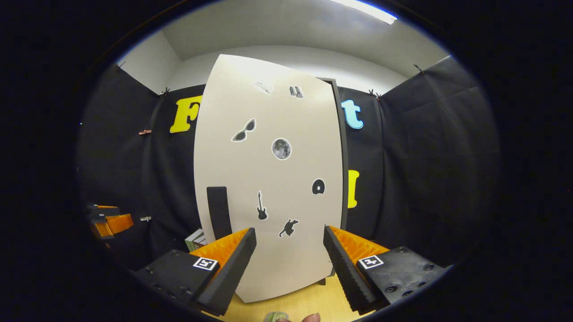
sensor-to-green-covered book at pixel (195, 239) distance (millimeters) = 464
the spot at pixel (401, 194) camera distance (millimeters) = 784
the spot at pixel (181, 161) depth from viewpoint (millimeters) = 786
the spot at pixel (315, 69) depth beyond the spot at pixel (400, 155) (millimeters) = 208
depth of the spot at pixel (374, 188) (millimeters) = 982
